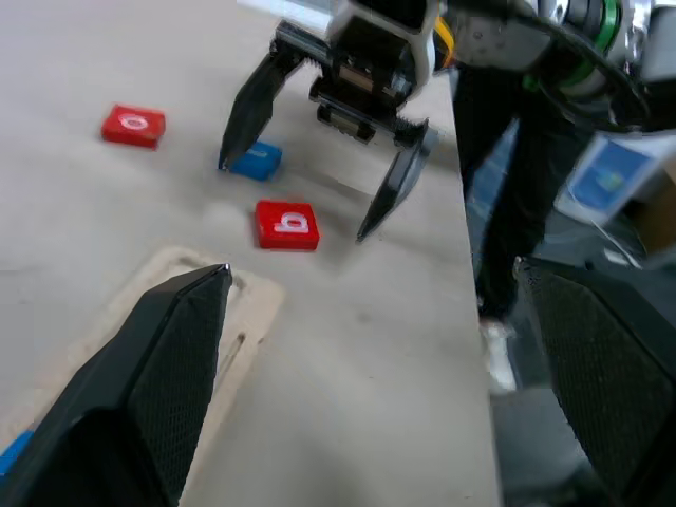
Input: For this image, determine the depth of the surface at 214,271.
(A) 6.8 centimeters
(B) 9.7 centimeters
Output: (B)
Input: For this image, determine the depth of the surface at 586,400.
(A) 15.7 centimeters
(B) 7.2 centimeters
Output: (B)
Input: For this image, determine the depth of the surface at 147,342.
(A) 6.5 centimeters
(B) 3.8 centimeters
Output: (A)
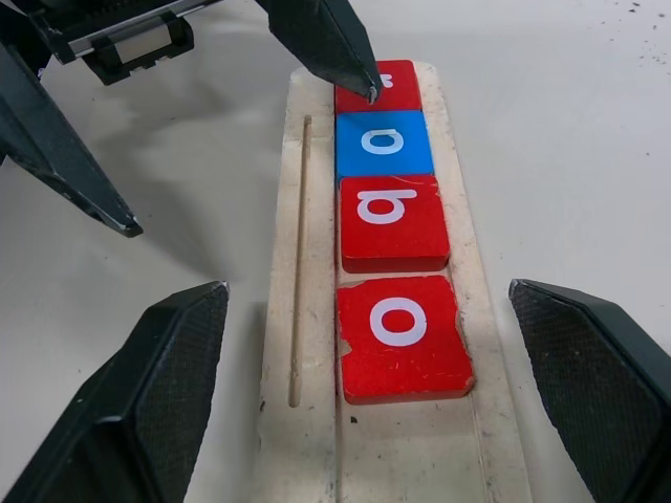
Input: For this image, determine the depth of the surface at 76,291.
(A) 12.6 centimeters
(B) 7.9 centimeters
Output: (A)
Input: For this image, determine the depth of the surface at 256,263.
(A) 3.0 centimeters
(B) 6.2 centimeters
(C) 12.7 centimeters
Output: (C)
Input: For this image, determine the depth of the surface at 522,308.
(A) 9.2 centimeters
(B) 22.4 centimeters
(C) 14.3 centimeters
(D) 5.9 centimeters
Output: (A)
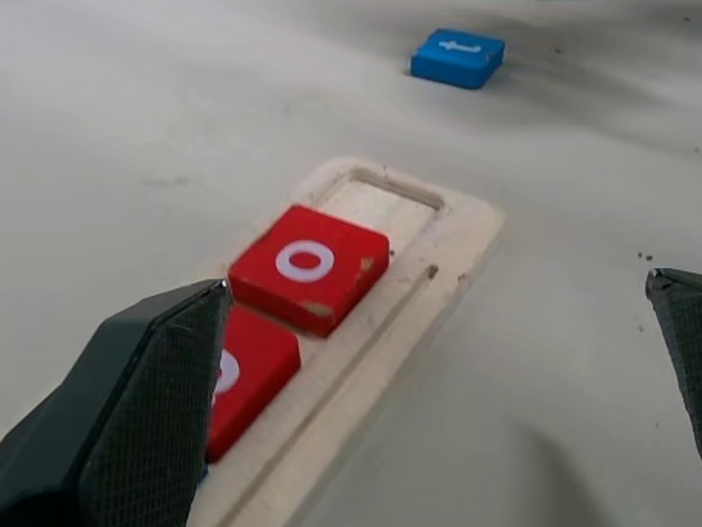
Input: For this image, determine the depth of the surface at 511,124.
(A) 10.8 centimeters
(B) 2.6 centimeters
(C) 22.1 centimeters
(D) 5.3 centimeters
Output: (C)
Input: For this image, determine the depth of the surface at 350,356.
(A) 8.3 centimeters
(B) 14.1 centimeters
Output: (B)
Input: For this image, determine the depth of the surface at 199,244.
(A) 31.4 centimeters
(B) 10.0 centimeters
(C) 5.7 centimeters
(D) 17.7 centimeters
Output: (D)
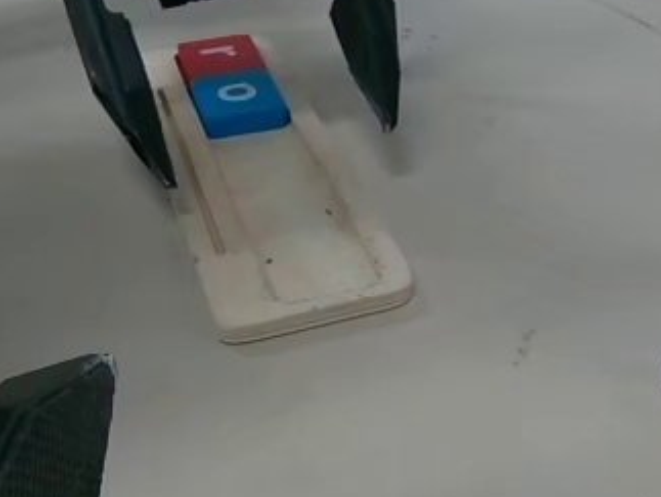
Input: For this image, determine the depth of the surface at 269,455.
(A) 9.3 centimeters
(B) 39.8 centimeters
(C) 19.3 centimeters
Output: (C)
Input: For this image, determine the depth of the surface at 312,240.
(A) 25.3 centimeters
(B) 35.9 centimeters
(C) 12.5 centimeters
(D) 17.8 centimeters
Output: (A)
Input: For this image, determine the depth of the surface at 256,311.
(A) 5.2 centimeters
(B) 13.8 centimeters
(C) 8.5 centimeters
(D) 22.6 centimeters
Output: (D)
